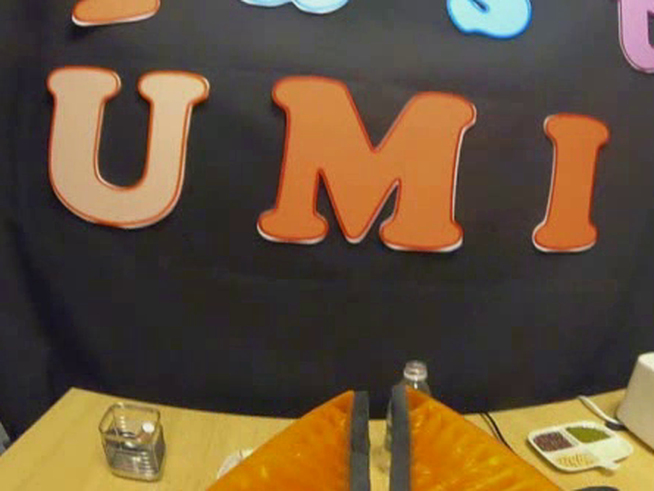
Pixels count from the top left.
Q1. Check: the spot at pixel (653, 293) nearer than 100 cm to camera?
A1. yes

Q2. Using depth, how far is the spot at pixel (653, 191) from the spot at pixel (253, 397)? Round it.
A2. approximately 72 cm

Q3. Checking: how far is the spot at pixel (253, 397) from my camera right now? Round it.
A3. approximately 66 cm

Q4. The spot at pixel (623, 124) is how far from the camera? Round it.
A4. approximately 62 cm

